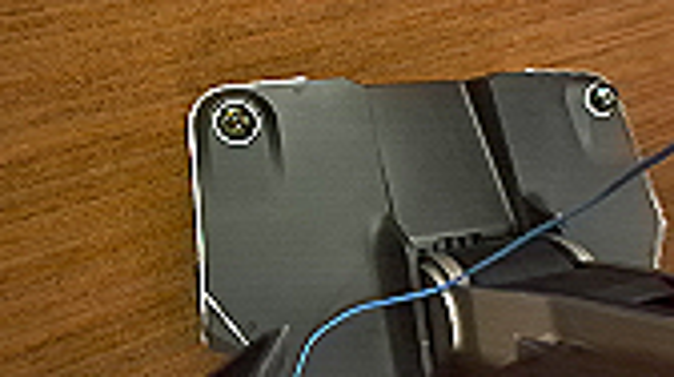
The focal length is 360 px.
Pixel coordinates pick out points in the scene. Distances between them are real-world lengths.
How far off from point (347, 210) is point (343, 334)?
14.1 cm

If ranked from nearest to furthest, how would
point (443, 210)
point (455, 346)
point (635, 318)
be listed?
point (635, 318)
point (455, 346)
point (443, 210)

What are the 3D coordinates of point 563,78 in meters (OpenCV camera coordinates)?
(0.355, -0.173, 0.569)

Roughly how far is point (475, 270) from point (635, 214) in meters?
0.358

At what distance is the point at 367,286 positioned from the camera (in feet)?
1.379

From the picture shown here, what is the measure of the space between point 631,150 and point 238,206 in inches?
23.37

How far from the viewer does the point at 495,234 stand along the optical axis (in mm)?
499

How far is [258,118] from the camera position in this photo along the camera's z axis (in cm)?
44.1

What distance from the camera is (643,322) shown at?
8.89 inches

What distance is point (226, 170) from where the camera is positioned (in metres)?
0.429

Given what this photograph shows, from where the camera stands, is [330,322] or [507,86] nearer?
[330,322]

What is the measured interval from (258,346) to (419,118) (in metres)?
0.475

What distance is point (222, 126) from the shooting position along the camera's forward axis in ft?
1.424

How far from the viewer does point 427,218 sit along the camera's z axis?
485 millimetres

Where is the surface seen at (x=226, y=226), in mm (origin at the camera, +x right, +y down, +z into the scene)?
(-126, 44, 418)

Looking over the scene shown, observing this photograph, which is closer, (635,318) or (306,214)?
(635,318)

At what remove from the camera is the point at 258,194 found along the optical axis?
1.415 ft

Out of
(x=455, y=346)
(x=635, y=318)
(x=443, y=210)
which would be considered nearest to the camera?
(x=635, y=318)

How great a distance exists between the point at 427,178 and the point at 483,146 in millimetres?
111

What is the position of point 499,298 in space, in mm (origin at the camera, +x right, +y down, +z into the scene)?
(143, 97, 321)

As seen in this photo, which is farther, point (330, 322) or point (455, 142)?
point (455, 142)

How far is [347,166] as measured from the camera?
458 millimetres

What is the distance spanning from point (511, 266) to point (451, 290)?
6.9cm
